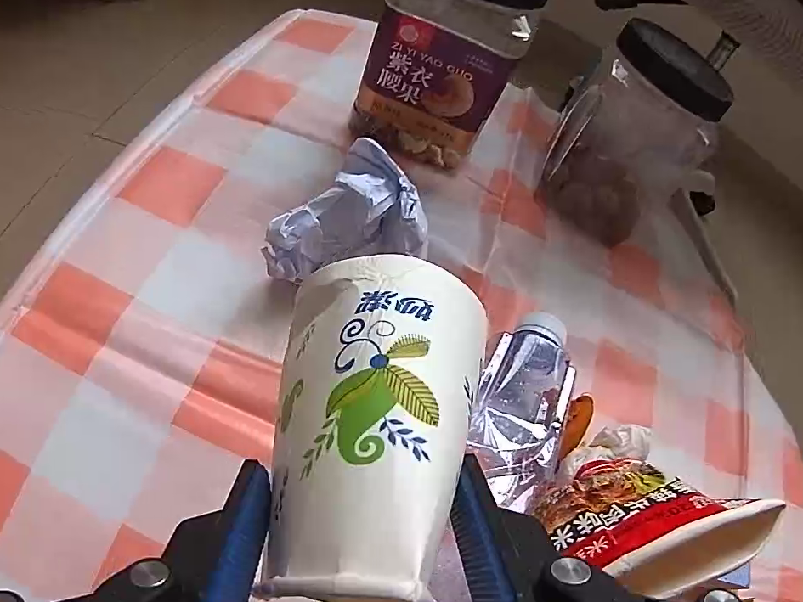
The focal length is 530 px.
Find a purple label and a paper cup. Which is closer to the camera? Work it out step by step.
Purple label: pixel (429, 80), depth ≈ 30.8 cm
Paper cup: pixel (387, 333), depth ≈ 11.3 cm
Comparison: 11.3 < 30.8
Answer: paper cup
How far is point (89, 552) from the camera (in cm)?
21.1
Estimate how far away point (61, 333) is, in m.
0.26
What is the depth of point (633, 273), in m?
0.37
